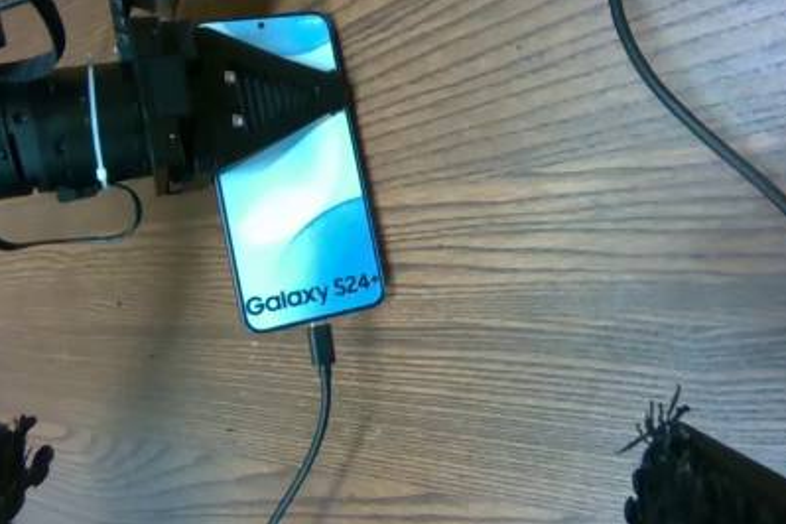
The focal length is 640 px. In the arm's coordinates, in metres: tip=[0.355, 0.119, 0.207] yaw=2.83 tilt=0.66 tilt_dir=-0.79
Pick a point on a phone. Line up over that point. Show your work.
Phone: at (292, 192)
Where the gripper would land: (628, 242)
Offset right in the picture: about -0.157 m
Offset up in the picture: about 0.015 m
Picture right, in the arm's axes = (cos(yaw), sin(yaw)) = (cos(2.83), sin(2.83)) = (-0.952, 0.307)
Picture up, in the arm's axes = (-sin(yaw), cos(yaw)) = (-0.307, -0.952)
Move = offset right * picture right + offset up * picture up = -0.157 * (-0.952, 0.307) + 0.015 * (-0.307, -0.952) = (0.145, -0.062) m
Target = tip + move = (0.355, 0.119) + (0.145, -0.062) = (0.500, 0.057) m
Distance to move = sqrt(0.145^2 + (-0.062)^2) = 0.158 m
Lined up to begin with (within 0.02 m)? 0.158 >= 0.02, so no
